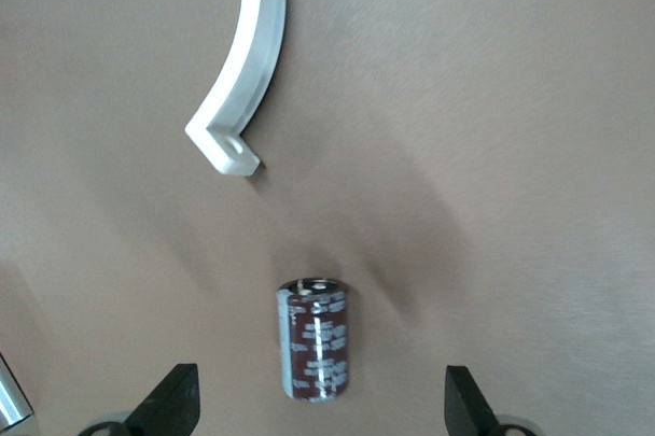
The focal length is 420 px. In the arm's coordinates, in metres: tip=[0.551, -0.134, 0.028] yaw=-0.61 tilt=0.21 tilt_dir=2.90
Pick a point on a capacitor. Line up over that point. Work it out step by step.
Capacitor: at (315, 339)
Where the gripper would land: (327, 378)
Gap right in the picture ≈ -0.004 m
Gap up in the picture ≈ 0.017 m
Picture right, in the arm's axes = (cos(yaw), sin(yaw)) = (cos(-0.61), sin(-0.61)) = (0.820, -0.573)
Picture up, in the arm's axes = (-sin(yaw), cos(yaw)) = (0.573, 0.820)
Move = gap right × picture right + gap up × picture up = -0.004 × (0.820, -0.573) + 0.017 × (0.573, 0.820) = (0.006, 0.016) m
Goal = tip + move = (0.551, -0.134) + (0.006, 0.016) = (0.557, -0.118) m
Length of the move = √(0.006² + 0.016²) = 0.017 m
Lined up to begin with (within 0.02 m)? 0.017 < 0.02, so yes
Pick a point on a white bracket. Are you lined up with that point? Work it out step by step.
White bracket: at (253, 64)
Where the gripper would land: (327, 378)
Gap right in the picture ≈ -0.027 m
Gap up in the picture ≈ 0.126 m
Picture right, in the arm's axes = (cos(yaw), sin(yaw)) = (cos(-0.61), sin(-0.61)) = (0.820, -0.573)
Picture up, in the arm's axes = (-sin(yaw), cos(yaw)) = (0.573, 0.820)
Move = gap right × picture right + gap up × picture up = -0.027 × (0.820, -0.573) + 0.126 × (0.573, 0.820) = (0.050, 0.119) m
Goal = tip + move = (0.551, -0.134) + (0.050, 0.119) = (0.601, -0.015) m
Length of the move = √(0.050² + 0.119²) = 0.129 m
Lined up (within 0.02 m)? 0.129 ≥ 0.02, so no
